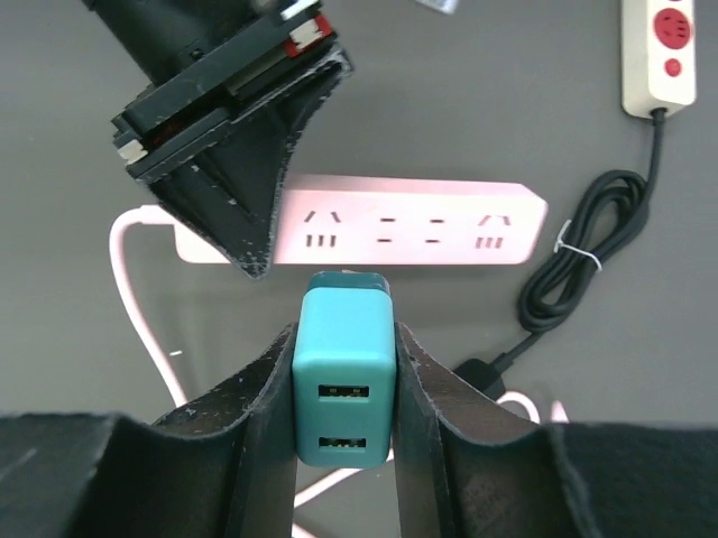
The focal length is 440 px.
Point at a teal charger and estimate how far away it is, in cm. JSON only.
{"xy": [344, 350], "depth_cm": 10.6}
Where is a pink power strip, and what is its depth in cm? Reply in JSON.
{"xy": [338, 219], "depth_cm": 22.9}
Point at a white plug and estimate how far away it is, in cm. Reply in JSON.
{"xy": [659, 27], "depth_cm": 36.6}
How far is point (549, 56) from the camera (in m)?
0.380
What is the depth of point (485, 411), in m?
0.079
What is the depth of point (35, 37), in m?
0.302
